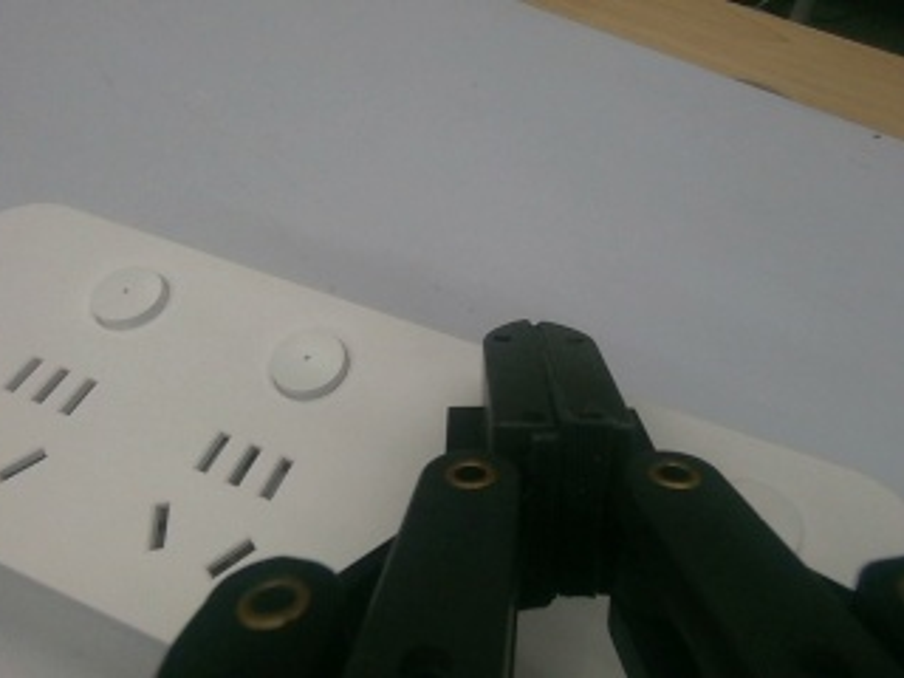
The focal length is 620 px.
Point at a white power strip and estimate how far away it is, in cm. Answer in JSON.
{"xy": [156, 419], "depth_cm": 10.8}
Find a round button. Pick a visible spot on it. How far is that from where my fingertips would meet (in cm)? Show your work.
Where the fingertips would meet: pixel (513, 374), depth: about 11.2 cm
Round button: pixel (131, 295), depth: about 12.2 cm
Forward = object depth - fingertip depth = 12.2 - 11.2 = 1.0 cm
Right of the fingertips: about -7.6 cm
Down from the fingertips: about -1.5 cm
Straight-line distance = sqrt(forward^2 + right^2 + down^2) = sqrt(1.0^2 + (-7.6)^2 + (-1.5)^2) = 7.8 cm
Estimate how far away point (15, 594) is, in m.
0.120
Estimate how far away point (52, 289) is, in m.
0.124
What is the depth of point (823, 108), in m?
0.233
